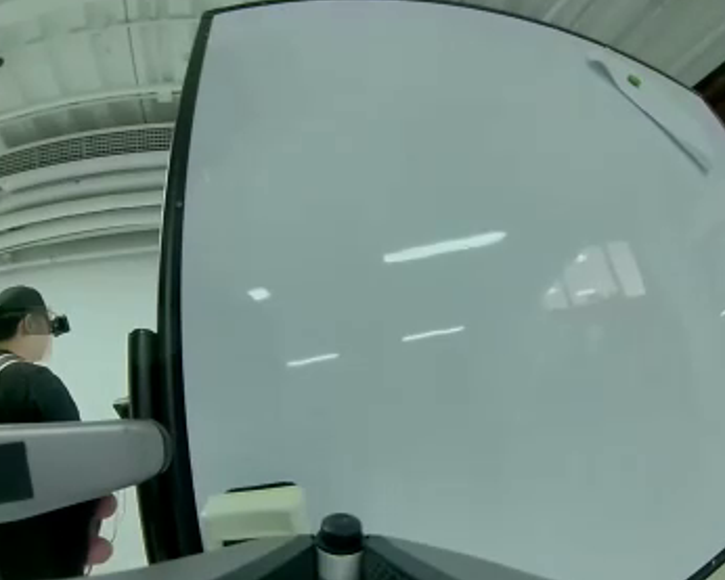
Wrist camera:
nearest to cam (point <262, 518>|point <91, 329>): point <262, 518>
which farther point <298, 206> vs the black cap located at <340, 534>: point <298, 206>
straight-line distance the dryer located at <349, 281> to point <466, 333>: not in the image
